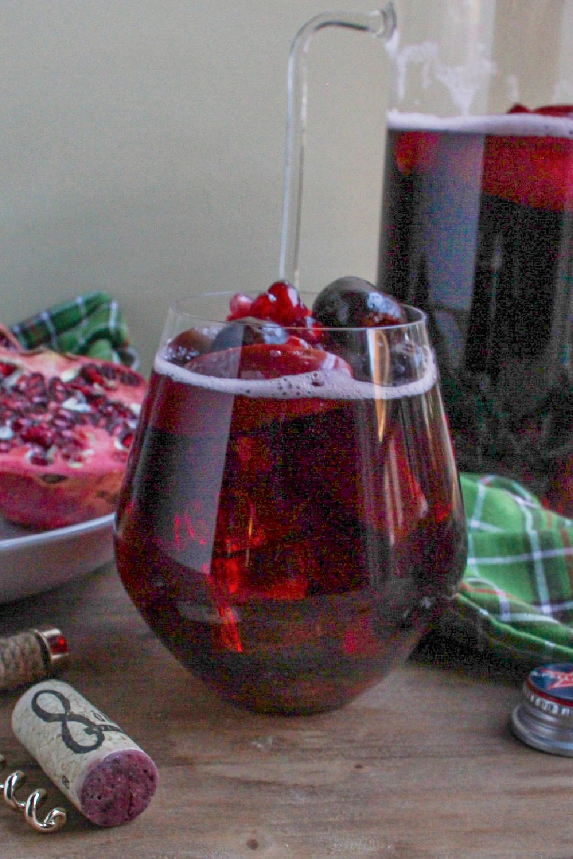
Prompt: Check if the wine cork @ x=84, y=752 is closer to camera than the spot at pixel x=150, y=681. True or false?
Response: True

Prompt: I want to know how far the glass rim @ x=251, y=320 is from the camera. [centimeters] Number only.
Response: 35.7

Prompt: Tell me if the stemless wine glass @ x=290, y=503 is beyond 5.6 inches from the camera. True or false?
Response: True

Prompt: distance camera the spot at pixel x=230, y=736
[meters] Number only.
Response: 0.384

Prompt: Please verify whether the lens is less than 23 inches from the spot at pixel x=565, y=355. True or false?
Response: True

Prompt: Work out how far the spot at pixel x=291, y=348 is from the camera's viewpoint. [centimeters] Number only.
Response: 34.8

